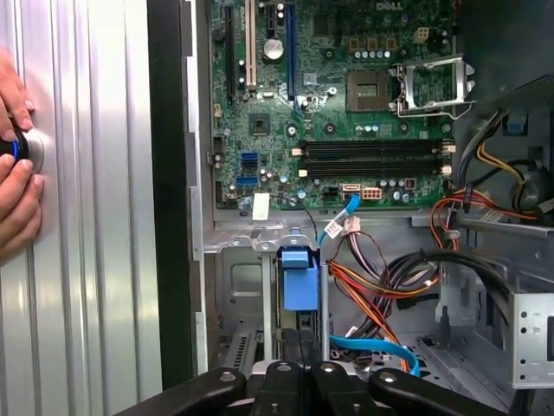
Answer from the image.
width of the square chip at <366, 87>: 4.1cm.
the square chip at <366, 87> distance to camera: 34.8cm.
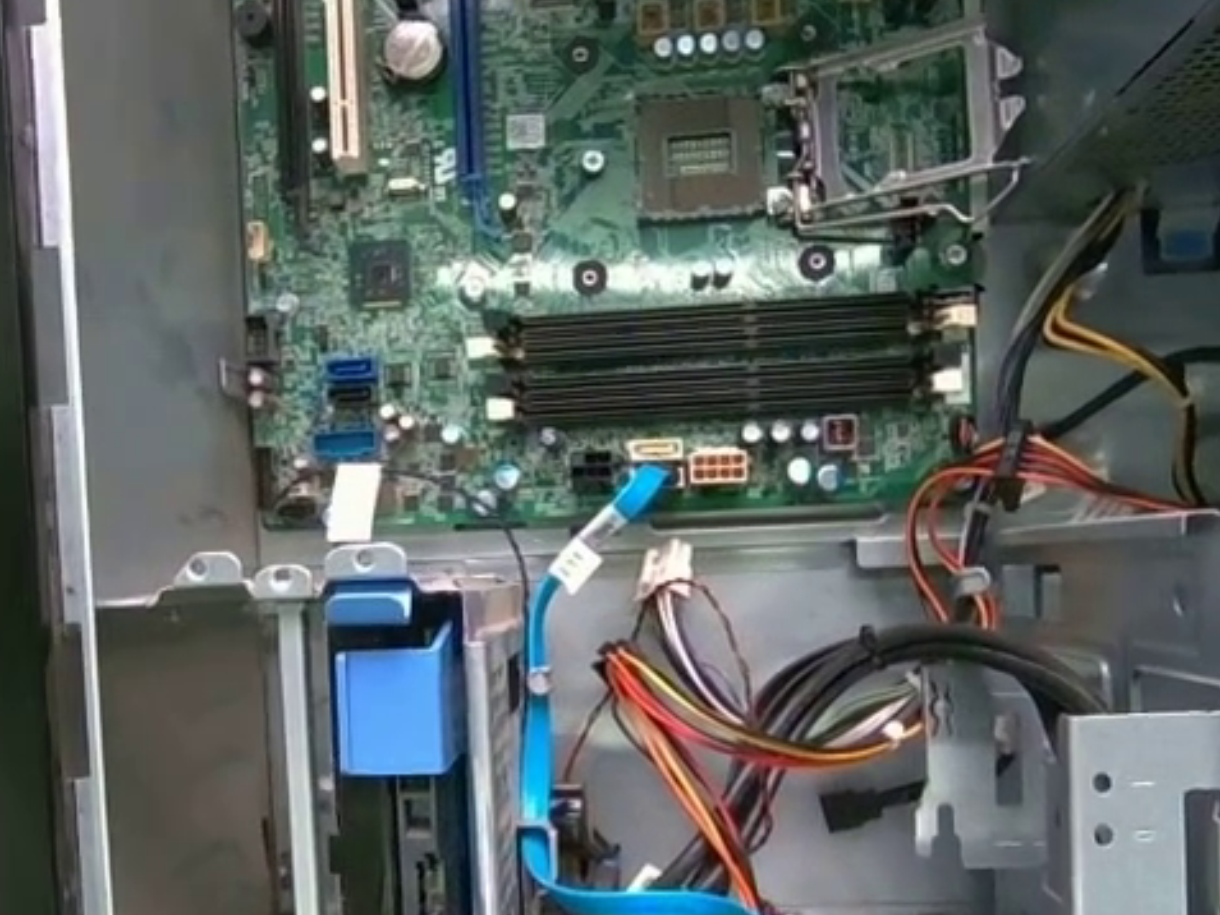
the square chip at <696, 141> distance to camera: 33.6cm.
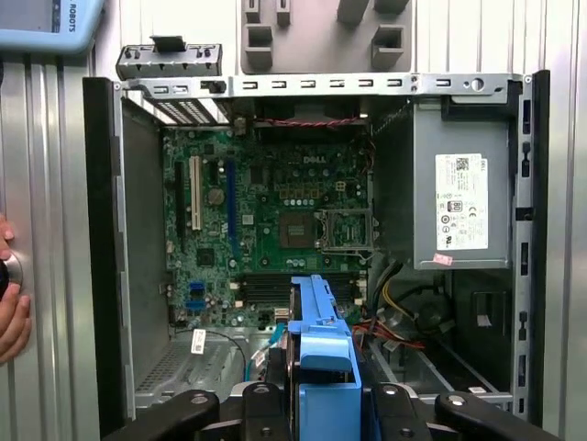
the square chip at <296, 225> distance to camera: 43.3cm.
